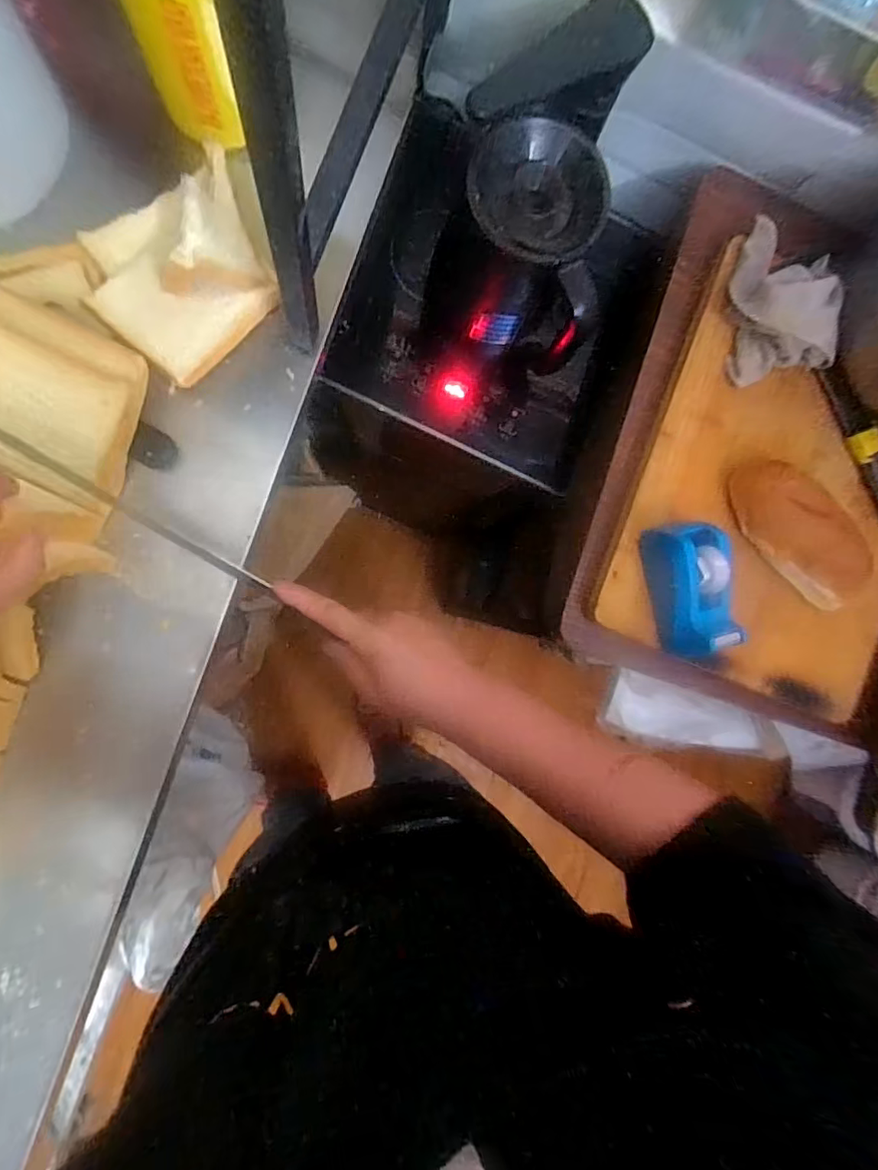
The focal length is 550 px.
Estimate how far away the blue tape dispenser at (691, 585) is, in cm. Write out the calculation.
Edge pixels: (681, 523), (702, 663)
True size ≈ 12.4 cm
Size in pixels = √((702 − 681)² + (663 − 523)²) = 142 px
Depth = focal length × true size ÷ size in pixels = 550 × 12.4 ÷ 142 = 48.0 cm
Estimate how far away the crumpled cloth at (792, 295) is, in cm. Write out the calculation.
Edge pixels: (758, 215), (758, 382)
True size ≈ 15.0 cm
Size in pixels = 382 − 215 = 167 px
Depth = focal length × true size ÷ size in pixels = 550 × 15.0 ÷ 167 = 49.4 cm
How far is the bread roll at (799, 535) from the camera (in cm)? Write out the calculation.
Edge pixels: (735, 464), (861, 590)
True size ≈ 16.4 cm
Size in pixels = √((861 − 735)² + (590 − 464)²) = 178 px
Depth = focal length × true size ÷ size in pixels = 550 × 16.4 ÷ 178 = 50.7 cm
